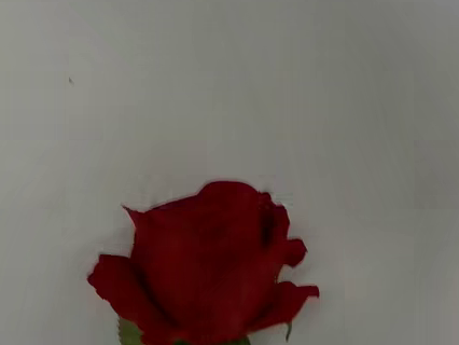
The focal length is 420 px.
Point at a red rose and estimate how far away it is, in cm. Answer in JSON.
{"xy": [218, 263], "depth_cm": 15.6}
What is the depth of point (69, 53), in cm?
19.7
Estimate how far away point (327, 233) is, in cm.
23.4
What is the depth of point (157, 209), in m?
0.167
